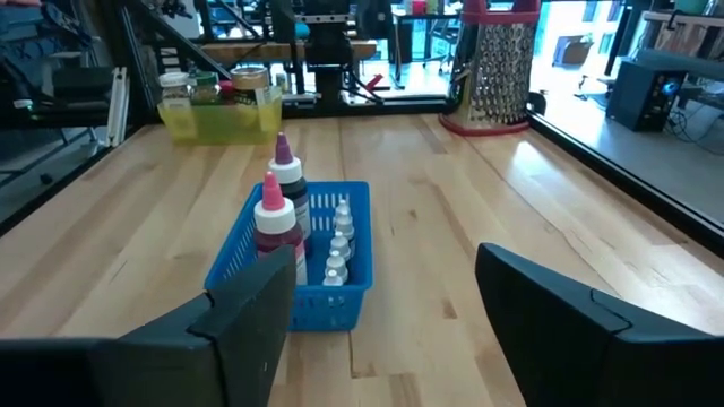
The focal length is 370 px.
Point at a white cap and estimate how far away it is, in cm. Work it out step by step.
Location: (287, 171)
Endpoints: (272, 171), (301, 170)
Size in the image = sqrt((301 - 272)^2 + (171 - 170)^2) = 29 px
Physical size: about 2.4 cm
Depth = focal length * physical size / size in the image = 370 * 2.4 / 29 = 30.6 cm
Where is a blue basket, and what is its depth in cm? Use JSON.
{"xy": [328, 305], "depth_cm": 25.4}
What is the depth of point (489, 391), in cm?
23.9
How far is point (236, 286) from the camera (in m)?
0.077
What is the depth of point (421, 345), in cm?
27.0
